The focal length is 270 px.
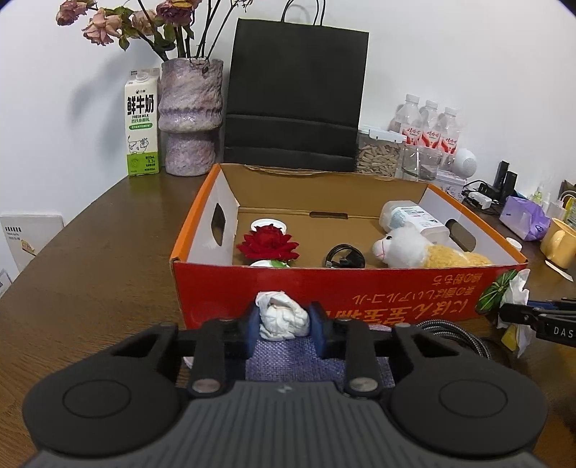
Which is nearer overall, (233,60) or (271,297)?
(271,297)

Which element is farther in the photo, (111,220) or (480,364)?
(111,220)

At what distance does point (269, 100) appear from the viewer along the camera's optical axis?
450 millimetres

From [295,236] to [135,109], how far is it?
424 mm

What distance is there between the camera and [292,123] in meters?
0.47

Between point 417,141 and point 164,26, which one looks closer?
point 164,26

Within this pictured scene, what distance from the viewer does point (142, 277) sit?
0.24 meters

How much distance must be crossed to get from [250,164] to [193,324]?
386 mm

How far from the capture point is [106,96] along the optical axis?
19.33 inches

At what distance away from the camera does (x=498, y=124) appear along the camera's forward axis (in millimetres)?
564

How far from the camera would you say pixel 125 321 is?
0.19m

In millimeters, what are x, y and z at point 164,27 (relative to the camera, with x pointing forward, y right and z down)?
(333, -220, -385)

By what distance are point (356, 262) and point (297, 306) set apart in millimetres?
150

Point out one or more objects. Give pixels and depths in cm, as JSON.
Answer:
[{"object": "small crumpled tissue wad", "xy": [283, 317], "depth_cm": 14.2}, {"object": "purple cloth", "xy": [295, 360], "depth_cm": 13.6}, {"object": "red box", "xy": [360, 288], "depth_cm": 16.9}]

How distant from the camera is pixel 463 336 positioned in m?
0.19

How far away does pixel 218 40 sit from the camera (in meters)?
0.46

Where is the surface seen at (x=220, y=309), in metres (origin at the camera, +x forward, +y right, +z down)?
(0.168, -0.043, 0.044)

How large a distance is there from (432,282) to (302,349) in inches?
4.35
